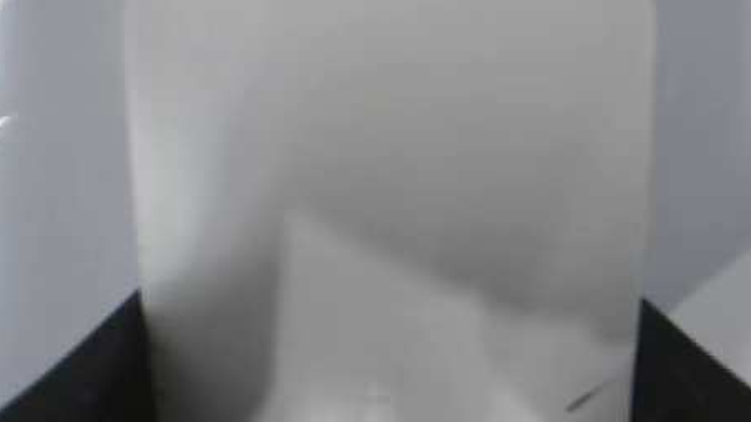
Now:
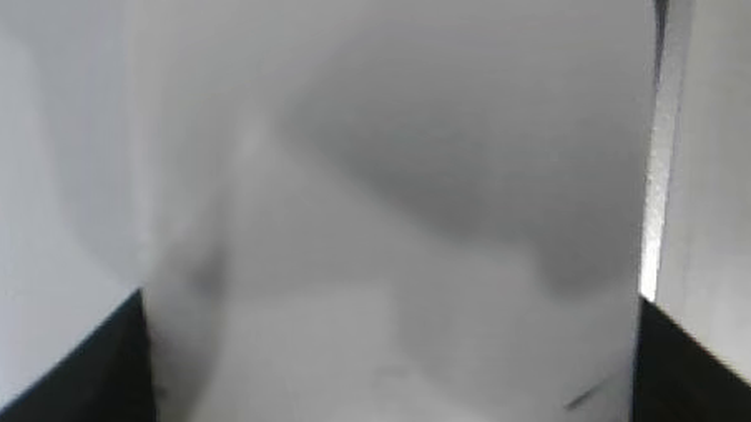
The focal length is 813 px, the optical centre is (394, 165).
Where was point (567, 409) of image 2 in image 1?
moved
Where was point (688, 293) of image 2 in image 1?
out of view
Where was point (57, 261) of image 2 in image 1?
out of view
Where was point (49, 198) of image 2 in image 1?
out of view
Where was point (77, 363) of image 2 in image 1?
on the gripper
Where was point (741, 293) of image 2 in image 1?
out of view
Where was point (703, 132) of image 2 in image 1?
out of view
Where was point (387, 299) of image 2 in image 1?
out of view
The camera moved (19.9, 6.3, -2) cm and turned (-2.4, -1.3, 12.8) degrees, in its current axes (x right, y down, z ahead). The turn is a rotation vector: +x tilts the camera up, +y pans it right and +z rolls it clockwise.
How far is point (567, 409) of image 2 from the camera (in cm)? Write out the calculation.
In image 1: it moved, so can't triangulate
Depth ≈ 10.1 cm
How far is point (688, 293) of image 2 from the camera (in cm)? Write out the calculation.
In image 1: out of view, so can't triangulate
Depth ≈ 18.0 cm
